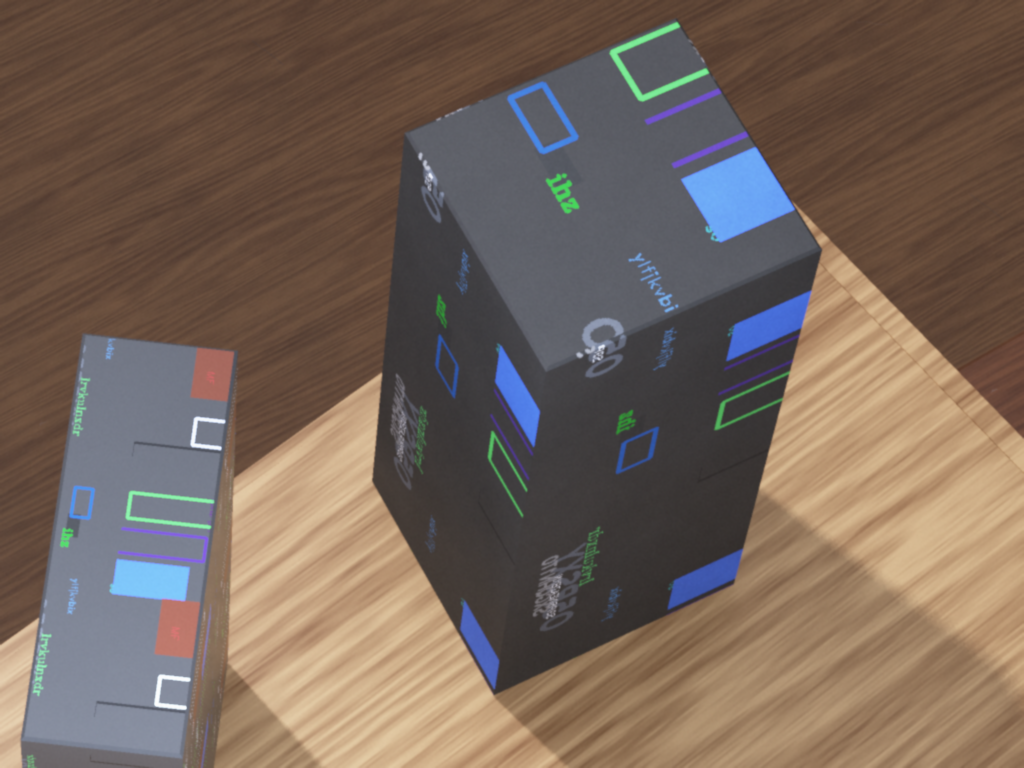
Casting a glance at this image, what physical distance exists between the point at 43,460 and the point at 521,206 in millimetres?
1617

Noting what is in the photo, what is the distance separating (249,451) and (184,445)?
5.345 feet

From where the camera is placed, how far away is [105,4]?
2802 mm

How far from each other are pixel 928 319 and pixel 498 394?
166.9cm

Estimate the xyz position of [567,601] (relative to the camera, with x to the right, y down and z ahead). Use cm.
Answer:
(1.4, 5.6, 117.9)

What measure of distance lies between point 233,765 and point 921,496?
0.204 meters

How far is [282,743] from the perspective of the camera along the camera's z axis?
120.2 cm

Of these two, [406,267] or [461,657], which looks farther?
[461,657]

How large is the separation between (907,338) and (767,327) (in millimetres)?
186

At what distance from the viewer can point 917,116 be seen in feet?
9.202

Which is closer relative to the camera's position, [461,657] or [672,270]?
[672,270]

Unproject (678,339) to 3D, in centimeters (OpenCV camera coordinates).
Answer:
(3.9, -1.0, 106.9)

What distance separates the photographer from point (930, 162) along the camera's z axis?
9.154 ft

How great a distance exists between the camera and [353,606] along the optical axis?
1221 mm

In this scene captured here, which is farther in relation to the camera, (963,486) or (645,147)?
(963,486)

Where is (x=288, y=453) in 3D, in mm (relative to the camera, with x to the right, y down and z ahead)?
(-61, 19, 1241)

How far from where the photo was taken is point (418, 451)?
3.871ft

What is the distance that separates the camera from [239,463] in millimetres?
2664

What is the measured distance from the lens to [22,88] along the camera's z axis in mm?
2770

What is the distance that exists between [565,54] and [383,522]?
62.77 inches

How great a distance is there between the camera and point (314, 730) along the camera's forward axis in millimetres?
1204
